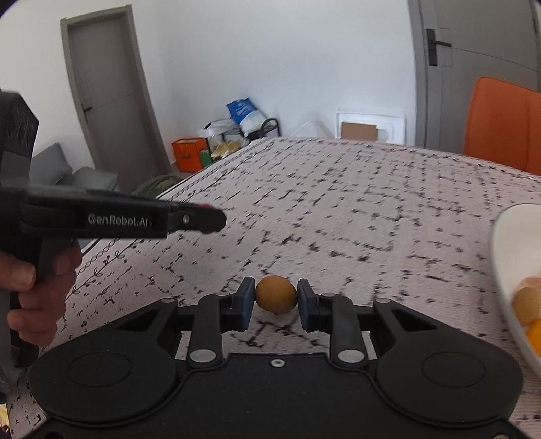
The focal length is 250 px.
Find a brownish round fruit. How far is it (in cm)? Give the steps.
Location: (275, 291)
Endpoints: (270, 311), (283, 277)
Size in pixels = sqrt((283 - 270)^2 + (311 - 277)^2) = 36 px
True size ≈ 1.9 cm
Distance = focal length * true size / size in pixels = 250 * 1.9 / 36 = 13.2 cm
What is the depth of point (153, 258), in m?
0.24
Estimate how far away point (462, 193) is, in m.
0.25
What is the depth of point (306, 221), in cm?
24.4
